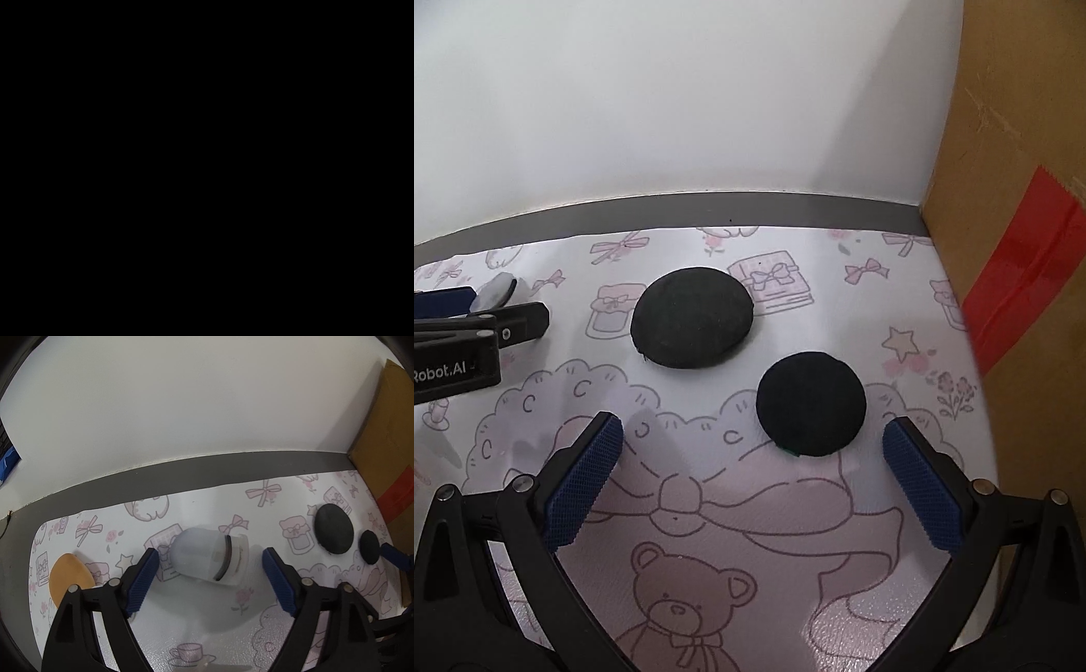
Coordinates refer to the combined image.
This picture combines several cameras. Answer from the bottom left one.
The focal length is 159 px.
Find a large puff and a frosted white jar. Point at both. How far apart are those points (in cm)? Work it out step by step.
Large puff: at (333, 528), depth ≈ 11.4 cm
Frosted white jar: at (207, 556), depth ≈ 10.4 cm
Gap in the image plane ≈ 11.7 cm
Depth gap = 11.4 - 10.4 = 1.0 cm
Distance = sqrt(gap in the image plane^2 + depth gap^2) = sqrt(11.7^2 + 1.0^2) = 11.7 cm
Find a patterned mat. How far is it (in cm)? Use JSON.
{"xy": [219, 620], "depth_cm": 9.3}
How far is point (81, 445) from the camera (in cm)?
12.4
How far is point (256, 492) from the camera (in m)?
0.15
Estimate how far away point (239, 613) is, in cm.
9.5
